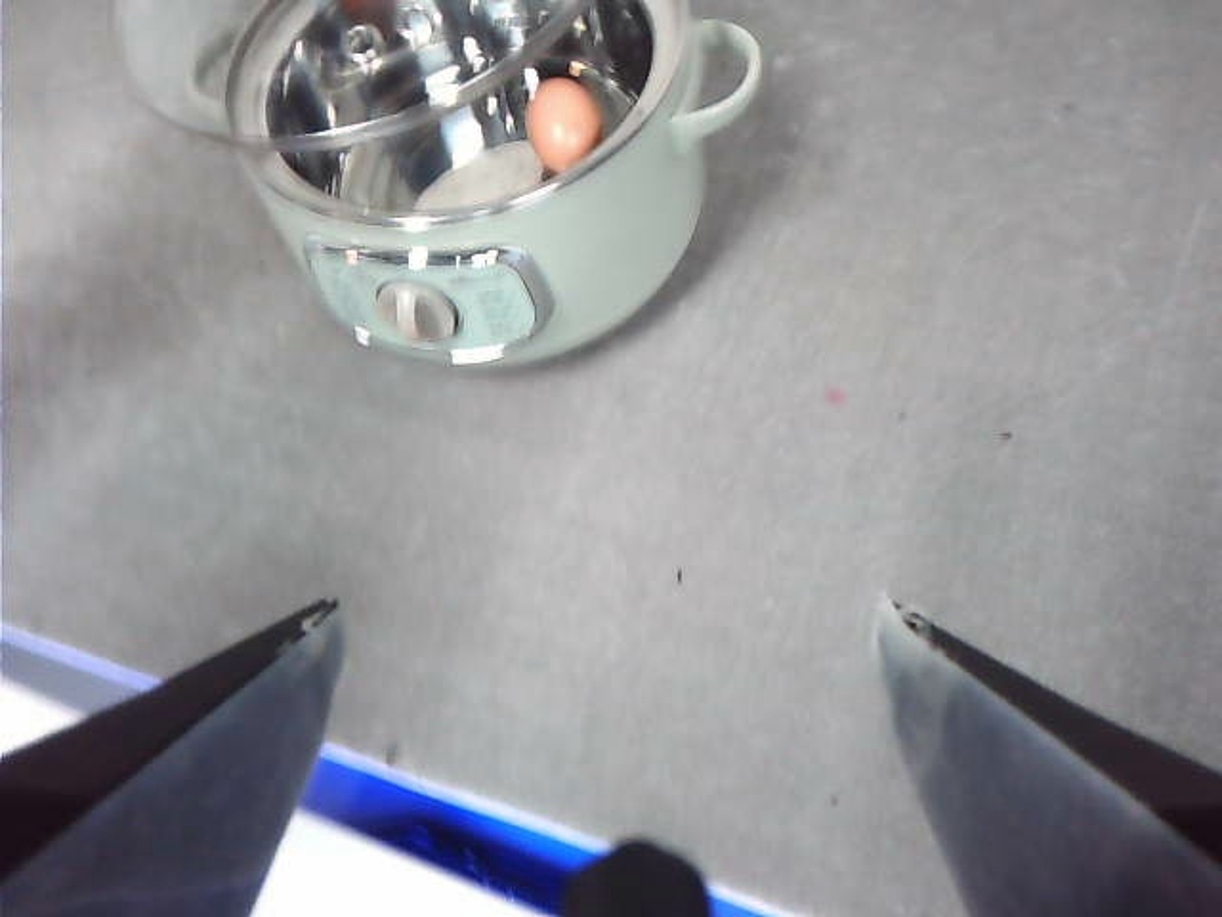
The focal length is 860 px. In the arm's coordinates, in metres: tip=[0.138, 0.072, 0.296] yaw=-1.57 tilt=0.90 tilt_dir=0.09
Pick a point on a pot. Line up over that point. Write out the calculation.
Pot: at (495, 213)
Going straight down, the gripper lands at: (689, 840)
Gap right in the picture ≈ -0.074 m
Gap up in the picture ≈ 0.240 m
Picture right, in the arm's axes = (cos(yaw), sin(yaw)) = (cos(-1.57), sin(-1.57)) = (0.001, -1.000)
Picture up, in the arm's axes = (-sin(yaw), cos(yaw)) = (1.000, 0.001)
Move = gap right · picture right + gap up · picture up = -0.074 · (0.001, -1.000) + 0.240 · (1.000, 0.001) = (0.240, 0.074) m
New position = tip + move = (0.138, 0.072) + (0.240, 0.074) = (0.378, 0.146) m
Distance to move = √(0.240² + 0.074²) = 0.251 m
Lined up before moving (within 0.02 m)? 0.251 ≥ 0.02, so no
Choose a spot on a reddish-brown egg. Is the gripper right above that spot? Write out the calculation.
Reddish-brown egg: at (564, 121)
Going straight down, the gripper lands at: (689, 840)
Gap right in the picture ≈ -0.055 m
Gap up in the picture ≈ 0.347 m
Picture right, in the arm's axes = (cos(yaw), sin(yaw)) = (cos(-1.57), sin(-1.57)) = (0.001, -1.000)
Picture up, in the arm's axes = (-sin(yaw), cos(yaw)) = (1.000, 0.001)
Move = gap right · picture right + gap up · picture up = -0.055 · (0.001, -1.000) + 0.347 · (1.000, 0.001) = (0.347, 0.055) m
New position = tip + move = (0.138, 0.072) + (0.347, 0.055) = (0.485, 0.127) m
Distance to move = √(0.347² + 0.055²) = 0.351 m
Lined up (within 0.02 m)? 0.351 ≥ 0.02, so no
